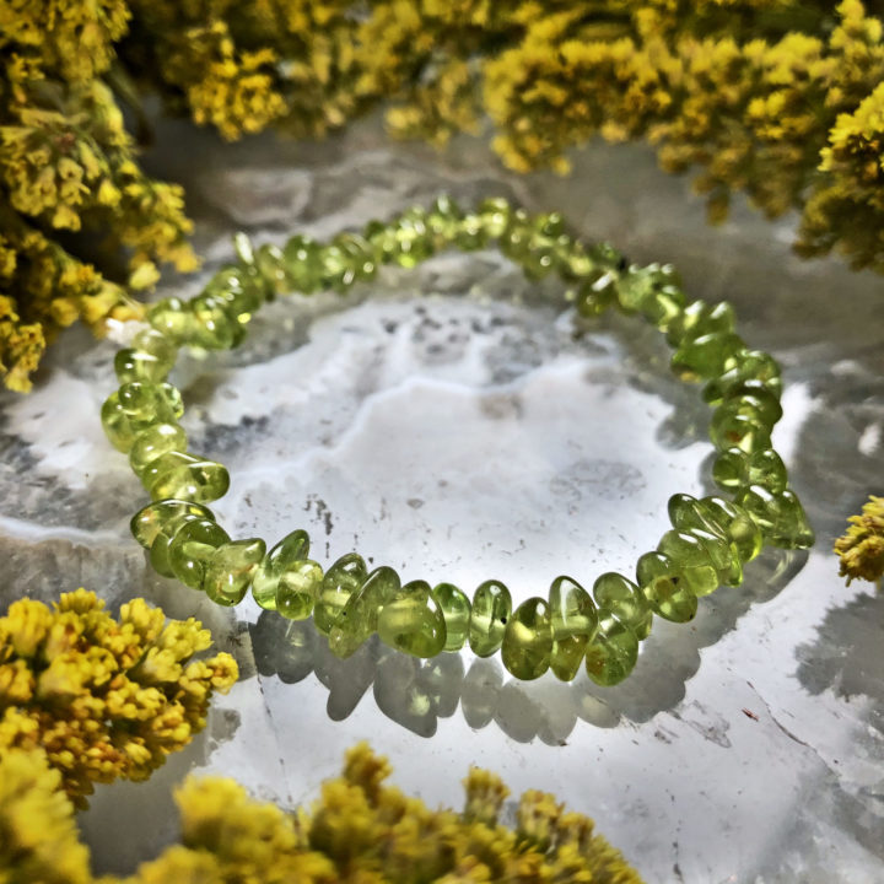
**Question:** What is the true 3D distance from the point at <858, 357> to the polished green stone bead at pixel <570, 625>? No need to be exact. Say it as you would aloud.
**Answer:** Two inches.

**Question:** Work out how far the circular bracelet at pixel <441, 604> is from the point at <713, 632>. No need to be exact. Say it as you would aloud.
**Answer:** One inch.

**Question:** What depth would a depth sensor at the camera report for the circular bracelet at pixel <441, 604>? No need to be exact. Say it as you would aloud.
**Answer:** Four inches.

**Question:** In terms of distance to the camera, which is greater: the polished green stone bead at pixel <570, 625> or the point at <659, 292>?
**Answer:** The point at <659, 292>.

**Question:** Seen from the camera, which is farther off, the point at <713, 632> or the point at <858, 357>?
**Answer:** The point at <858, 357>.

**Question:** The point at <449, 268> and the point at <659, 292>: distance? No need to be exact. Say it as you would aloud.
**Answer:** One inch.

